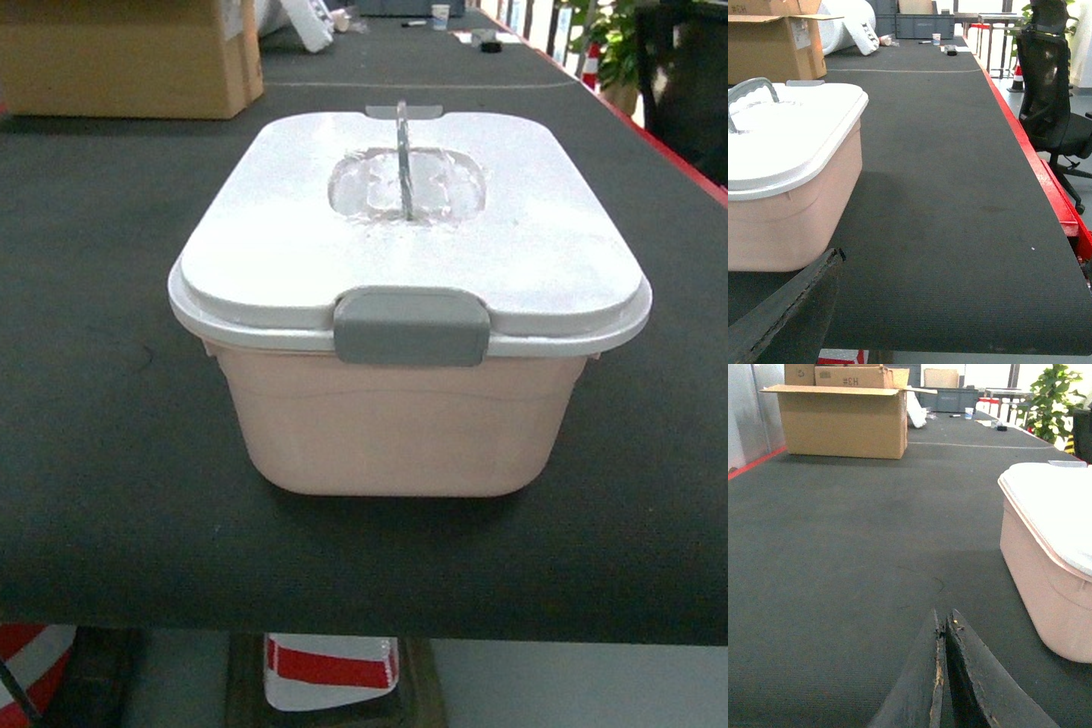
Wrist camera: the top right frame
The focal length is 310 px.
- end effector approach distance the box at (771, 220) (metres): 0.17
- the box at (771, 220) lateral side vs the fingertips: left
